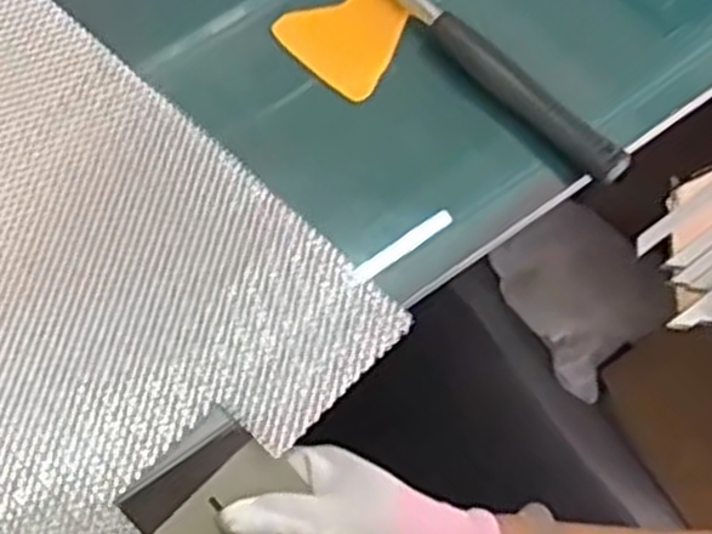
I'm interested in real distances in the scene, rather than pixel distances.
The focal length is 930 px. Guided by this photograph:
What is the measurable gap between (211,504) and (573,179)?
27.7 centimetres

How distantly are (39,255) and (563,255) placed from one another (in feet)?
2.802

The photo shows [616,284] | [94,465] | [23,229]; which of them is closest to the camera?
[94,465]

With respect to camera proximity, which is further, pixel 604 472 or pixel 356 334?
pixel 604 472

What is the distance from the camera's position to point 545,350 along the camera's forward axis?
130.7 centimetres

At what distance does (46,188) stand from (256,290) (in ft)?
0.431

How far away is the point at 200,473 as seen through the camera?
46.0cm

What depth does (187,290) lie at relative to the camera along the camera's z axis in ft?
1.618

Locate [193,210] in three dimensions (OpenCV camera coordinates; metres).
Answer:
(-0.090, -0.031, 0.512)

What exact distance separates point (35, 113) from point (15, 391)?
0.164 m

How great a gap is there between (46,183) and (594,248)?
0.849 meters

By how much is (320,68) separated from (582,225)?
2.356ft

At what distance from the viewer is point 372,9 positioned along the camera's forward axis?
579 mm

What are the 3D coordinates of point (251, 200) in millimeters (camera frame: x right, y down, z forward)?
(-58, -36, 514)

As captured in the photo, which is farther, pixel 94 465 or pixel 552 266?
pixel 552 266

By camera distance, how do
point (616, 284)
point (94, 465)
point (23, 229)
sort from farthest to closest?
1. point (616, 284)
2. point (23, 229)
3. point (94, 465)

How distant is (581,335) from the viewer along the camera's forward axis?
1.279m

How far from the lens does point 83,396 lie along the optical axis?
45.8cm

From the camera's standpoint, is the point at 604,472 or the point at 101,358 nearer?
the point at 101,358

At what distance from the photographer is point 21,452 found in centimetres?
44.0

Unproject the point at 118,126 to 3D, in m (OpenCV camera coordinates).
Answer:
(-0.134, -0.079, 0.518)

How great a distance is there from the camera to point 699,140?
121.3 centimetres

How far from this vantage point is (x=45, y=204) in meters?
0.498
